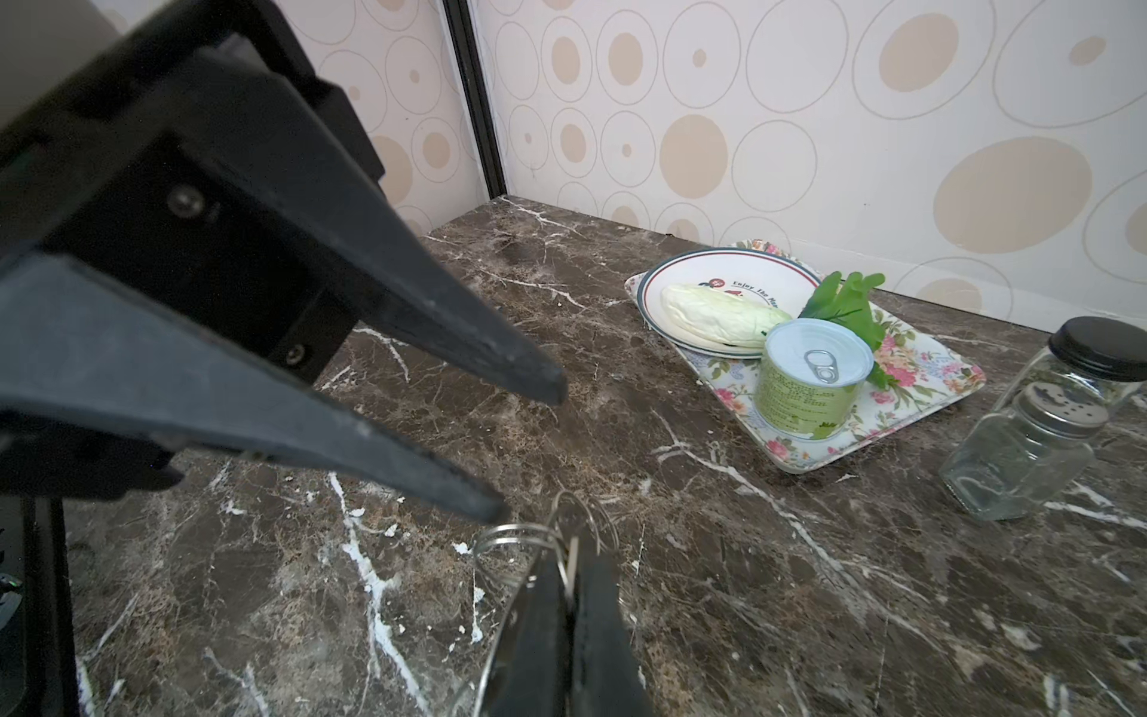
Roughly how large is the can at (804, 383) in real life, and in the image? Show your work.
True size ≈ 9.2 cm
Endpoints: (782, 431), (833, 323)
Apparent size = sqrt((833 - 782)^2 + (431 - 323)^2) = 119 px
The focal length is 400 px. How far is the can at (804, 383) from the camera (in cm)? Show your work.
Distance from the camera = focal length * true size / apparent size = 400 * 9.2 / 119 = 30.9 cm
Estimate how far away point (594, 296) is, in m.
0.52
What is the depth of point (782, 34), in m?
0.44
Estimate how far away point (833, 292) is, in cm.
33.1
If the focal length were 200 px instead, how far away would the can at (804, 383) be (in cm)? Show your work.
Distance from the camera = focal length * true size / apparent size = 200 * 9.2 / 119 = 15.5 cm
